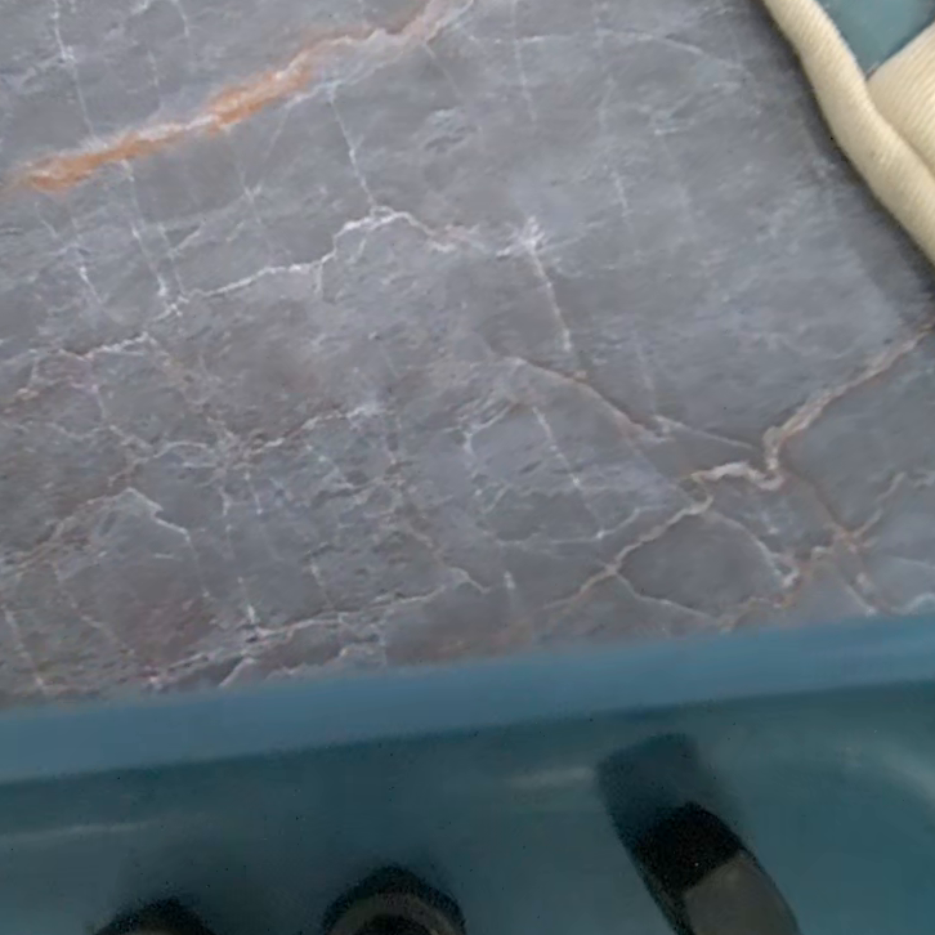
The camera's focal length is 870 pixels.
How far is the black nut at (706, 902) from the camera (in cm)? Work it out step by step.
True size ≈ 1.4 cm
Opposite edges: (673, 928), (757, 864)
Apparent size = sqrt((757 - 673)^2 + (928 - 864)^2) = 106 px
Distance = focal length * true size / apparent size = 870 * 1.4 / 106 = 11.5 cm
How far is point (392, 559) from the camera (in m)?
0.143
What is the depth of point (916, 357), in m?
0.144
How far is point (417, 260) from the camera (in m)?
0.149
